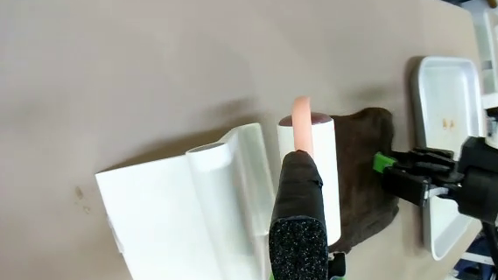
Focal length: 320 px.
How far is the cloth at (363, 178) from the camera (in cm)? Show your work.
True size ≈ 16.8 cm
Opposite edges: (363, 240), (365, 109)
Apparent size = √((365 − 363)² + (240 − 109)²) = 131 px
Depth = focal length × true size / apparent size = 320 × 16.8 / 131 = 41.0 cm
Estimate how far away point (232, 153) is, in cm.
18.3
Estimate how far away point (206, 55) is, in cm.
25.5
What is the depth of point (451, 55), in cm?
55.6
